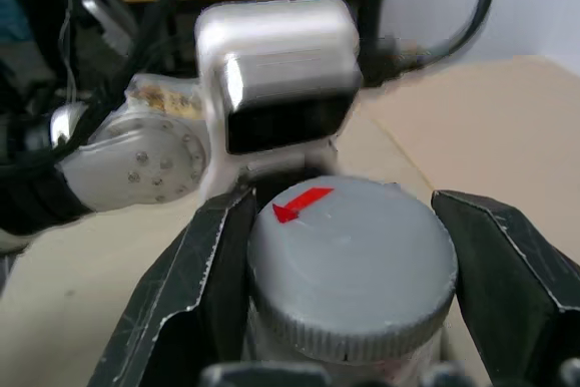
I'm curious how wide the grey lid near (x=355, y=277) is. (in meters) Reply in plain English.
The span of the grey lid near (x=355, y=277) from edge to edge is 0.043 meters.
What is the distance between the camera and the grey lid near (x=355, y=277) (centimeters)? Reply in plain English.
The depth of the grey lid near (x=355, y=277) is 8.0 centimeters.
